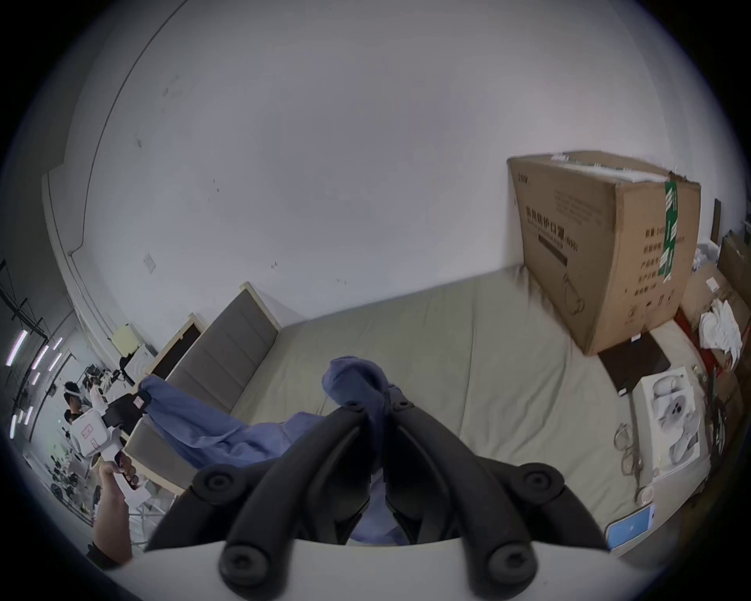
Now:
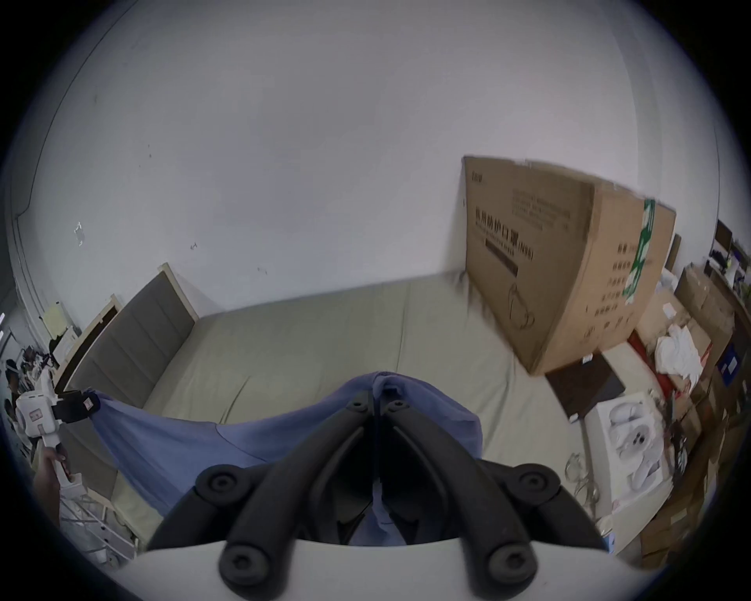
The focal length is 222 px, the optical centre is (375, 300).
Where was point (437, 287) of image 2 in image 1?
[501, 281]
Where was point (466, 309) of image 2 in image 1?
[527, 300]
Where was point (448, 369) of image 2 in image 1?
[514, 354]
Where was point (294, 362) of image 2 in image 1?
[380, 357]
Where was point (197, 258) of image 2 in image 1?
[278, 275]
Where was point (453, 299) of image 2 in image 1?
[515, 292]
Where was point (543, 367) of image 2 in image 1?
[596, 348]
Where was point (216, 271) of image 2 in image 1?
[297, 285]
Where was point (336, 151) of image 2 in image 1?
[394, 170]
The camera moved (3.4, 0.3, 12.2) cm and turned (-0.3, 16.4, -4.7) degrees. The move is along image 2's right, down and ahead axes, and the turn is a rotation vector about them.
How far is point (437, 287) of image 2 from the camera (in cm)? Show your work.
Match in image 1: (501, 281)
Lens distortion: too large to triangulate
Estimated depth: about 90.2 cm
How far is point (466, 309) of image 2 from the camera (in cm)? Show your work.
Match in image 1: (527, 300)
Lens distortion: too large to triangulate
Estimated depth: about 76.1 cm
